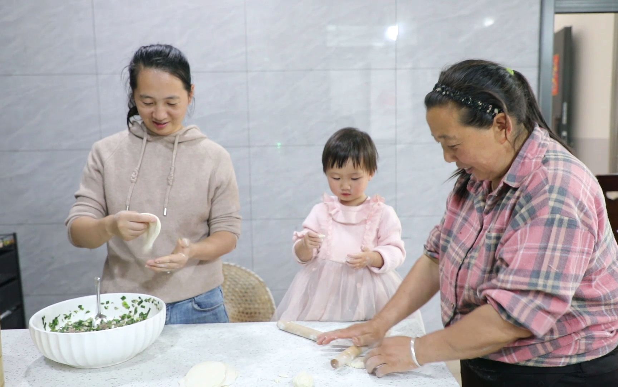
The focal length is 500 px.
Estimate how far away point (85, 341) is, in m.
1.11
